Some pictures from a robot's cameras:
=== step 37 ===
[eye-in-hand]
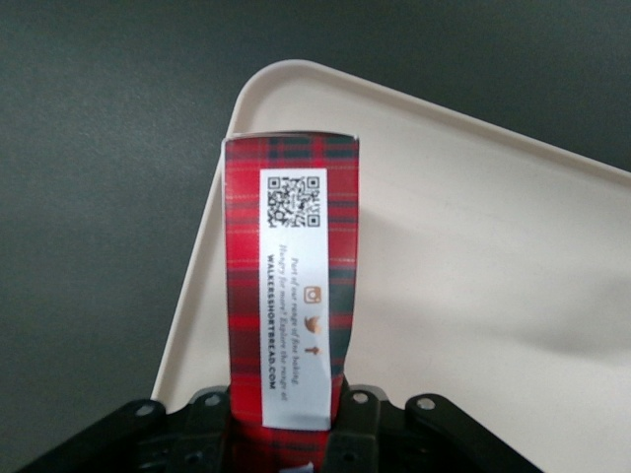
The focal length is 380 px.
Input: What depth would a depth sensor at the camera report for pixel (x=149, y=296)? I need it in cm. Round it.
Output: ~21 cm.
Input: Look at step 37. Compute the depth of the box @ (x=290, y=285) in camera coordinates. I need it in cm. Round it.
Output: ~10 cm.
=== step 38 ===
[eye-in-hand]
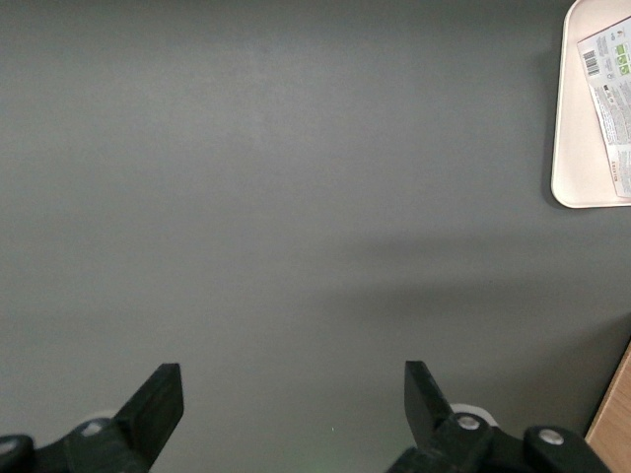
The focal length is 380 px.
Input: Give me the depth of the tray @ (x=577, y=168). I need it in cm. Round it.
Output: ~51 cm.
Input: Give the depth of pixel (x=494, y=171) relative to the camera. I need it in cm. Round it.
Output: ~52 cm.
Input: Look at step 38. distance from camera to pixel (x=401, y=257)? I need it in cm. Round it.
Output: ~56 cm.
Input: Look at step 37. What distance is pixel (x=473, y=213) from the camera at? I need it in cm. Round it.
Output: ~23 cm.
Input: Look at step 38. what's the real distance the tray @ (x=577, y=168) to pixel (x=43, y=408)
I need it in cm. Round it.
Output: ~92 cm.
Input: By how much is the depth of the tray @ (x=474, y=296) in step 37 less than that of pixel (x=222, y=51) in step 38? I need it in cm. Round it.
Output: 28 cm.
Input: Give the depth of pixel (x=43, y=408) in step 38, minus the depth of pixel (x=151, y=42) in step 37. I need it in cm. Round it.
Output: 45 cm.
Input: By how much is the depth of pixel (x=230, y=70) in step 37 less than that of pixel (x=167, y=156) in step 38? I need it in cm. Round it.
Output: 33 cm.
